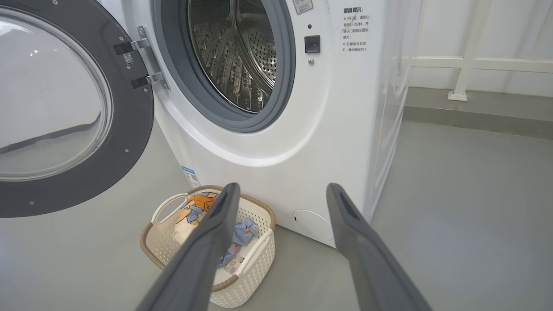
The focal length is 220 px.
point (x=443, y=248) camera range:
47.4 cm.
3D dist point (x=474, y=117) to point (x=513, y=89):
27.5 cm.
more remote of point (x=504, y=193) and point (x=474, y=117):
Point (x=474, y=117).
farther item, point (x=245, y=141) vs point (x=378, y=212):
Point (x=378, y=212).
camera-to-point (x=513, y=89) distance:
84.3 cm.
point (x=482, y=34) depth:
73.0 cm.
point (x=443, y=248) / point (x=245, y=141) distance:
49.3 cm.
